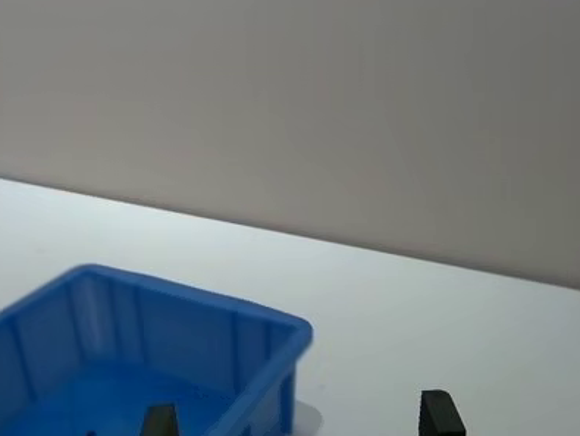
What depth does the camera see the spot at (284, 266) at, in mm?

543 mm

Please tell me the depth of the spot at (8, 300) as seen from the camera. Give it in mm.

491 mm

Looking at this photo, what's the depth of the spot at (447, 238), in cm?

54.6 cm

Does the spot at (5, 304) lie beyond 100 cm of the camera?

nope

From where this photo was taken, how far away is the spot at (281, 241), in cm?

58.9 cm

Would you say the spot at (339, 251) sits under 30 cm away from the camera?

nope

